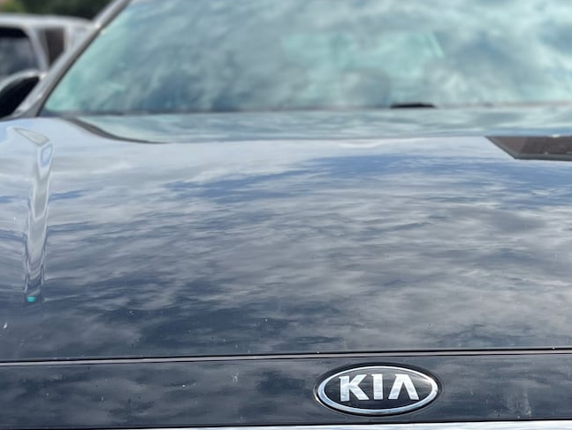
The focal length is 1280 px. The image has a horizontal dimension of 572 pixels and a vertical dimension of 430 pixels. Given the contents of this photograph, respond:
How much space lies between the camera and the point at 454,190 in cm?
214

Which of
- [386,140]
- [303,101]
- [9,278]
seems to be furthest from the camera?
[303,101]

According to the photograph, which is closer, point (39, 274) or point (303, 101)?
point (39, 274)

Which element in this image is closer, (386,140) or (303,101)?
(386,140)

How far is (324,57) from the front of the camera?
3284mm

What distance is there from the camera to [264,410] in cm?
157

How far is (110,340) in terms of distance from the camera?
171cm

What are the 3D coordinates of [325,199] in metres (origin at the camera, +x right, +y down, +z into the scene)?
(0.07, -0.03, 2.11)

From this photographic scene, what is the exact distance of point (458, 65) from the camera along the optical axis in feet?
10.5

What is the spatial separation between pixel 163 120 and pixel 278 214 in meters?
0.90

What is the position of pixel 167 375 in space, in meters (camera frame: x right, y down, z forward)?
(-0.15, 0.21, 1.64)

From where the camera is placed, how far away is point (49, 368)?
167 centimetres

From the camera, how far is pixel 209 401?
1.59 m

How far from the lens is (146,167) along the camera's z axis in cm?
238

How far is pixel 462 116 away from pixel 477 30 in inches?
25.3

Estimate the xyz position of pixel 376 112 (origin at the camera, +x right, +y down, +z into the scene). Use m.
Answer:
(0.20, -0.23, 2.86)

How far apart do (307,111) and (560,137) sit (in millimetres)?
664

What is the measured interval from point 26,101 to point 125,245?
4.67 feet

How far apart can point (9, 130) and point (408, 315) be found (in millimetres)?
1387

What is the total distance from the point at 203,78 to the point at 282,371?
1674mm

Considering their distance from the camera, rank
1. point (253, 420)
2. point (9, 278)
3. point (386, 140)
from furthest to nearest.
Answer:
point (386, 140)
point (9, 278)
point (253, 420)

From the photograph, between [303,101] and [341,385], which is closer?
[341,385]

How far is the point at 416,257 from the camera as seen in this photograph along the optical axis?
1.88 m
